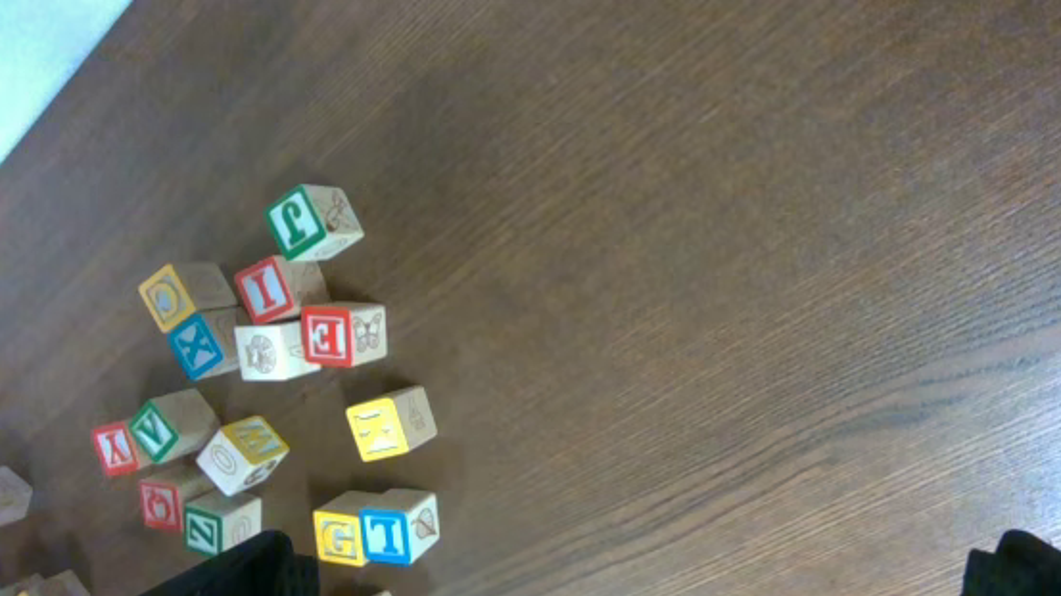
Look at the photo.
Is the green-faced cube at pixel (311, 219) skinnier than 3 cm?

no

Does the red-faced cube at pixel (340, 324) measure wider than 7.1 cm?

no

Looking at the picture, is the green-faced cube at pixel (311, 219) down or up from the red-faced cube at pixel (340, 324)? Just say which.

up

